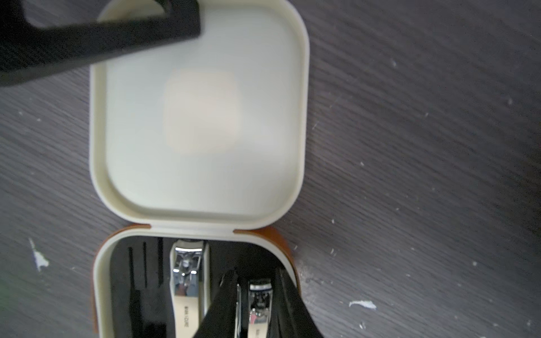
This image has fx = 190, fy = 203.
Let me know whether pixel (423, 119) is farther from the camera than 67 mm.
=> Yes.
How far does the small clipper seen at (259, 307) lie from the point of view of this shot (millimeters)?
=> Roughly 68 mm.
What distance is the larger clipper seen at (186, 278) from the camera at (millimeters)?
=> Roughly 96 mm.
distance camera pixel (435, 120)
(Unit: millimeters)
=> Roughly 97 mm.
Quick one: depth of pixel (301, 36) (millimeters)?
=> Roughly 91 mm.
is pixel (384, 296) closer than 200 mm to the camera
=> Yes.
Pixel (120, 219) is how far from the camera (millimeters)?
=> Roughly 109 mm.
